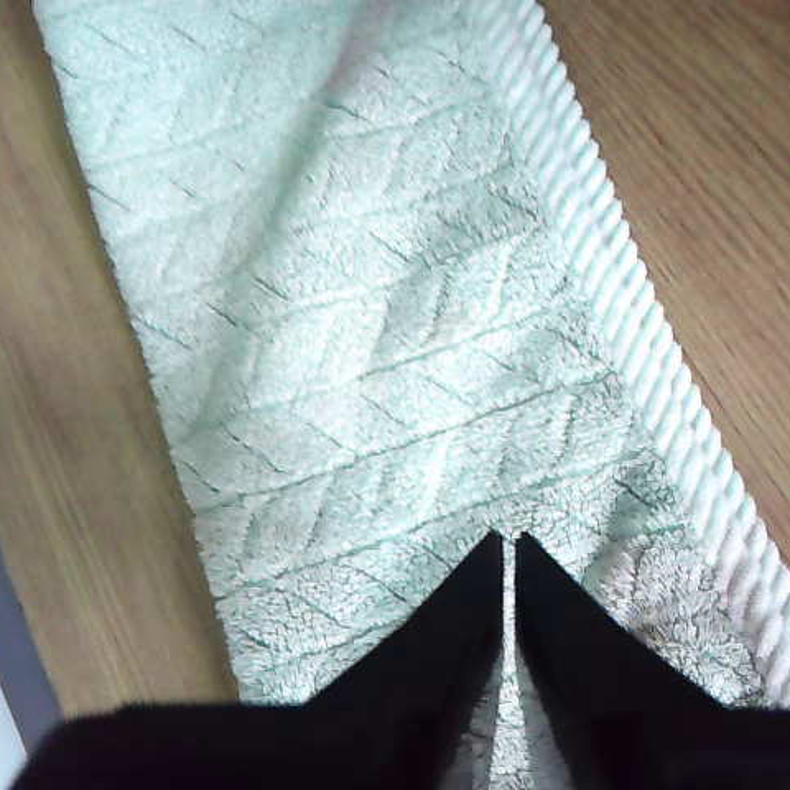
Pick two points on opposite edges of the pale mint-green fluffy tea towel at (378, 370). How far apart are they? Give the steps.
Actual size ≈ 13.8 cm
Edge pixels: (166, 435), (651, 287)
Size in pixels = sqrt((651 - 166)^2 + (435 - 287)^2) = 507 px
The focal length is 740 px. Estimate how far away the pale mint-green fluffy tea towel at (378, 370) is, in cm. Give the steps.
Distance = focal length * actual size / size in pixels = 740 * 13.8 / 507 = 20.1 cm
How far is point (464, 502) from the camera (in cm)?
19.3
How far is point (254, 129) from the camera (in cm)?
21.5
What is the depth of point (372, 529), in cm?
19.6
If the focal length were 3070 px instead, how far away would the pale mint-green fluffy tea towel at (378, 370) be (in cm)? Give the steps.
Distance = focal length * actual size / size in pixels = 3070 * 13.8 / 507 = 83.6 cm
